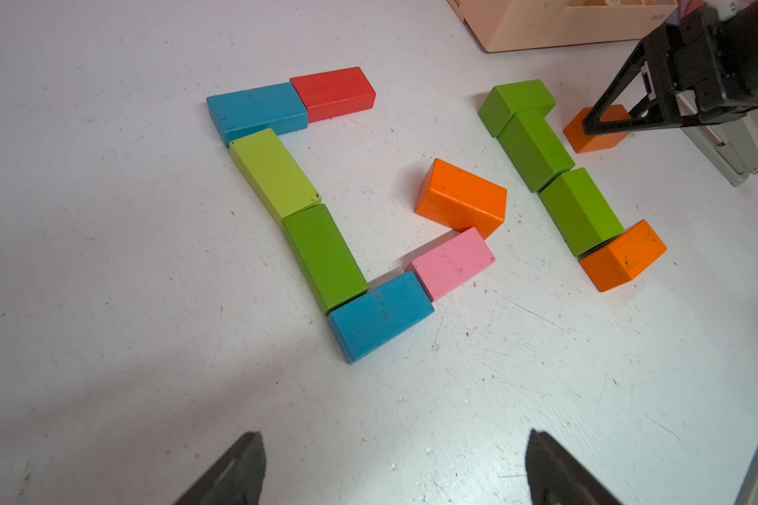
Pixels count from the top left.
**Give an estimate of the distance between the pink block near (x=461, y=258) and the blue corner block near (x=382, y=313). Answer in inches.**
roughly 2.7 in

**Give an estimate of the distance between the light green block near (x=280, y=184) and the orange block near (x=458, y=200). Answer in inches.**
roughly 4.6 in

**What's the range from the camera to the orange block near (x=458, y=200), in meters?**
It's about 0.229 m away.

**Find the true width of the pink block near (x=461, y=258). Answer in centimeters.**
Maybe 2.8 cm.

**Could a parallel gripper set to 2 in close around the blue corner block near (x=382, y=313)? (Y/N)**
Y

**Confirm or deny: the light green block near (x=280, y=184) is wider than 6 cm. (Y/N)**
N

